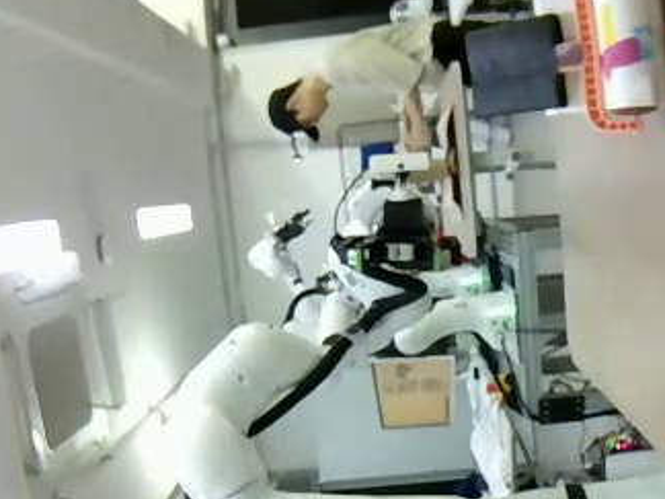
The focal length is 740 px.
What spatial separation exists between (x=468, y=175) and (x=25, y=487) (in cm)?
192.6

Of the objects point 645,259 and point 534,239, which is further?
point 534,239

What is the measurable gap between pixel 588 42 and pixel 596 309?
395 mm

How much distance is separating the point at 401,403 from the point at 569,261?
2360 millimetres

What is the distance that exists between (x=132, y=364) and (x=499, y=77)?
340.1 centimetres

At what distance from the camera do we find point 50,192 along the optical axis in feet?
10.35

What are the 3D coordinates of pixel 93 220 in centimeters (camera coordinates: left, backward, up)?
(115.9, -353.6, 15.8)

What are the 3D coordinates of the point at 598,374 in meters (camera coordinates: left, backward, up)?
(-0.334, -0.897, -0.154)

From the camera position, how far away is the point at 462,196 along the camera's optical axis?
2267 millimetres

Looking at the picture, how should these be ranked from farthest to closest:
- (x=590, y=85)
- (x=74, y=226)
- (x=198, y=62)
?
(x=198, y=62) → (x=74, y=226) → (x=590, y=85)

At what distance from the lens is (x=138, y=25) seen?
14.480 feet

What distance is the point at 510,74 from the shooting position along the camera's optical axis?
0.64 meters

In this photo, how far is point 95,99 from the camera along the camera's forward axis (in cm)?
372.7

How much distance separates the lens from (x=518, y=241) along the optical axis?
2.35 meters

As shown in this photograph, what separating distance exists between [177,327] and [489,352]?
95.32 inches

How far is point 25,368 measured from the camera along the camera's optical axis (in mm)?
2729

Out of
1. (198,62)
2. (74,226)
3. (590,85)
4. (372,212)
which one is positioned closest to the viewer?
(590,85)

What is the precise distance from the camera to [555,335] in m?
2.23

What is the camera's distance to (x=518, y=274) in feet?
7.59

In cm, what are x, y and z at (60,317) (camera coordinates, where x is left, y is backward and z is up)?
(117.5, -309.6, -26.6)

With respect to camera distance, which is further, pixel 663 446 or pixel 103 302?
pixel 103 302

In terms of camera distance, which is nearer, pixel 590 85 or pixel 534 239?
pixel 590 85

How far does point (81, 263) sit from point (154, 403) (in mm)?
963
